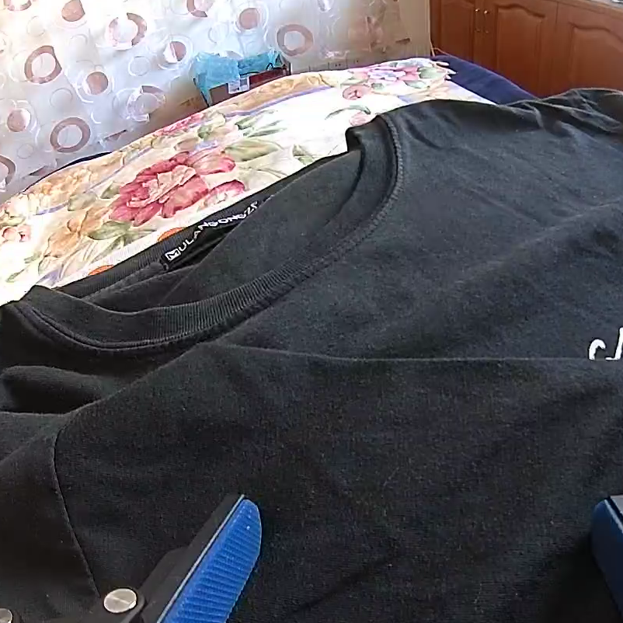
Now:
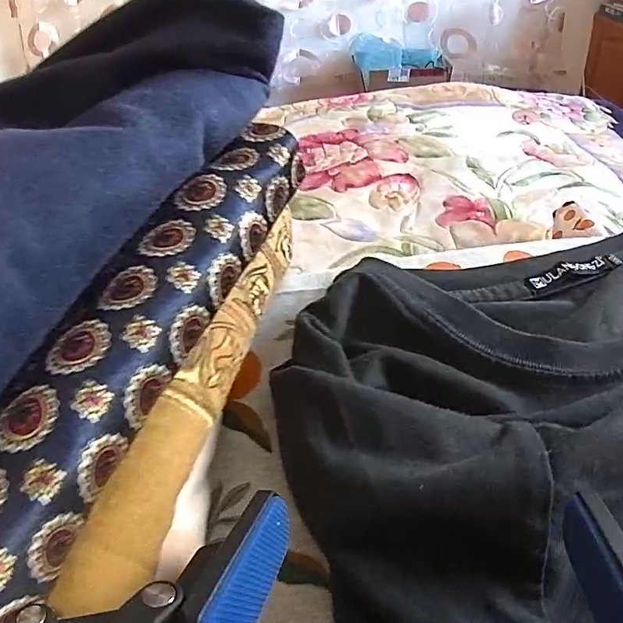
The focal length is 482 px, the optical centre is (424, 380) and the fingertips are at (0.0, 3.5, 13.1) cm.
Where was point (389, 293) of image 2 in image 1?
[21, 317]
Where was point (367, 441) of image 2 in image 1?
out of view
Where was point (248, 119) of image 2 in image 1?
out of view
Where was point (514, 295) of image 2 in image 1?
[146, 276]
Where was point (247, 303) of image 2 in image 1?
out of view
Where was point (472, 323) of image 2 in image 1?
[89, 319]
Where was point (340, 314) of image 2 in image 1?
out of view
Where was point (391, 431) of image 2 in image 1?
out of view
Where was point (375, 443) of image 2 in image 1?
out of view
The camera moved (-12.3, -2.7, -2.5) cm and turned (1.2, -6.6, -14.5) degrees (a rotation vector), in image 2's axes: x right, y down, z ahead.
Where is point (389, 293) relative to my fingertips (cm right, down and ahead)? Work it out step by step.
Same point in image 1: (21, 317)
Lens distortion: too large to triangulate
Estimated depth ≈ 18.7 cm
Right of the camera = (x - centre x) * depth / focal length = (389 - 424) * 18.7 / 482 = -1.4 cm
Down from the camera = (y - centre y) * depth / focal length = (293 - 380) * 18.7 / 482 = -3.4 cm
Offset = (right, down, depth) - fingertips = (-1.4, -3.4, 18.7) - (0.0, 3.5, 13.1) = (-1.4, -6.9, 5.6) cm
Is that point where the fingertips would close? no
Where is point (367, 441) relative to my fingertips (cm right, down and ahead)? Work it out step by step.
Same point in image 1: out of view, so can't triangulate
Estimated depth ≈ 14.1 cm
Right of the camera = (x - centre x) * depth / focal length = (367 - 424) * 14.1 / 482 = -1.7 cm
Down from the camera = (y - centre y) * depth / focal length = (441 - 380) * 14.1 / 482 = 1.8 cm
Offset = (right, down, depth) - fingertips = (-1.7, 1.8, 14.1) - (0.0, 3.5, 13.1) = (-1.7, -1.7, 1.0) cm
Is that point where the fingertips would close? maybe
